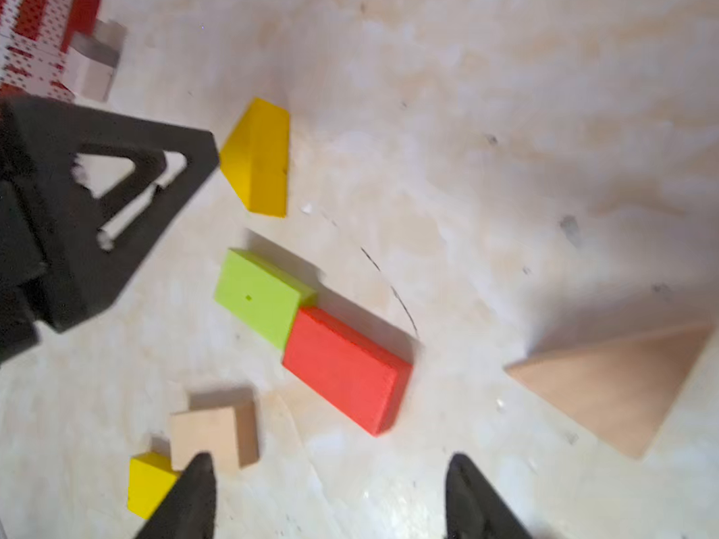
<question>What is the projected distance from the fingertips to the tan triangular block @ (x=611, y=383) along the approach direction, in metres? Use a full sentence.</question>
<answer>To be level with the tan triangular block @ (x=611, y=383), the gripper must still advance 0.034 metres.</answer>
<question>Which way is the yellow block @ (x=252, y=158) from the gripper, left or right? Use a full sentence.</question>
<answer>To grasp the yellow block @ (x=252, y=158), the jaws have to slide left.</answer>
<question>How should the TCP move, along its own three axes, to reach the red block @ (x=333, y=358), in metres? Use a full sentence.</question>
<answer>The fingertips will meet the red block @ (x=333, y=358) after a gripper-frame move of 0.005 metres to the right, 0.052 metres down and 0.096 metres forward.</answer>
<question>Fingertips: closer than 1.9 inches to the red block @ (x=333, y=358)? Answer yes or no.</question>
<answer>no</answer>
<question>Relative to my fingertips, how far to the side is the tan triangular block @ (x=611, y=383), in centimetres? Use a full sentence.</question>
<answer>The lateral offset of the tan triangular block @ (x=611, y=383) from the gripper fingertips is 8.1 centimetres to the right.</answer>
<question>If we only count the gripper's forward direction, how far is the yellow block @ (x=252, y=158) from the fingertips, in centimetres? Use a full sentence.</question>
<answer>The forward offset of the yellow block @ (x=252, y=158) from the gripper's fingertips along the gripper's axis is 16.1 centimetres.</answer>
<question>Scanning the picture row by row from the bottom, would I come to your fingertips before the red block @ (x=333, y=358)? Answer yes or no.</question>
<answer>Yes.</answer>
